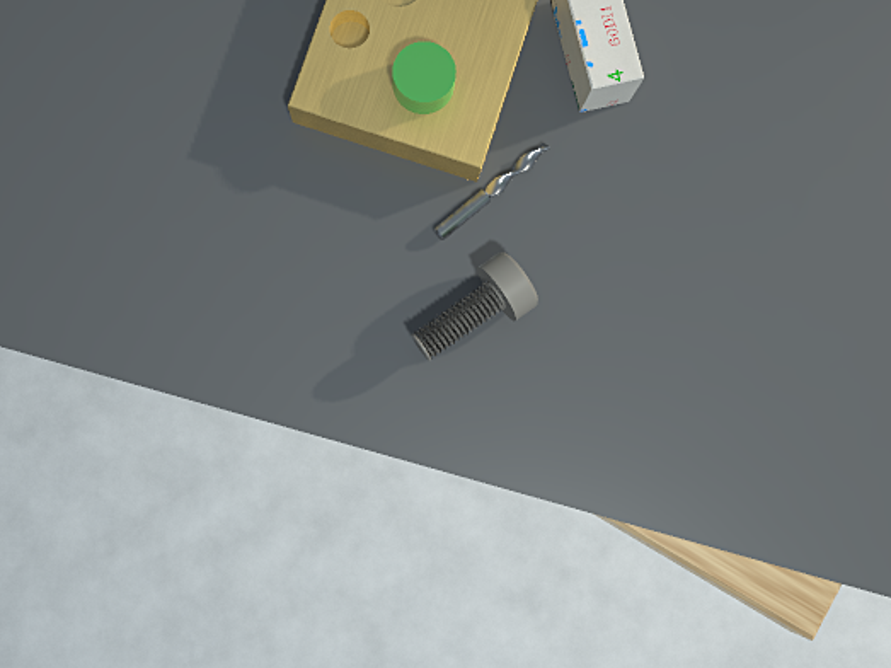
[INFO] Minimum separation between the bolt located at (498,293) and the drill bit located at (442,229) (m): 0.02
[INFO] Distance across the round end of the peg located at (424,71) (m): 0.03
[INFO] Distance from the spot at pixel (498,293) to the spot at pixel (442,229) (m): 0.04
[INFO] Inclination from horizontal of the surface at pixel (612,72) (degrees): 1
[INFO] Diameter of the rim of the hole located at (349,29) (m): 0.02
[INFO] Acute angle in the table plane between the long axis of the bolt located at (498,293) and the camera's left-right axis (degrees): 35
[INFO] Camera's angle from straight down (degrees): 8
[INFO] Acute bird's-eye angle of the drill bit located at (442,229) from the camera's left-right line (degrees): 40
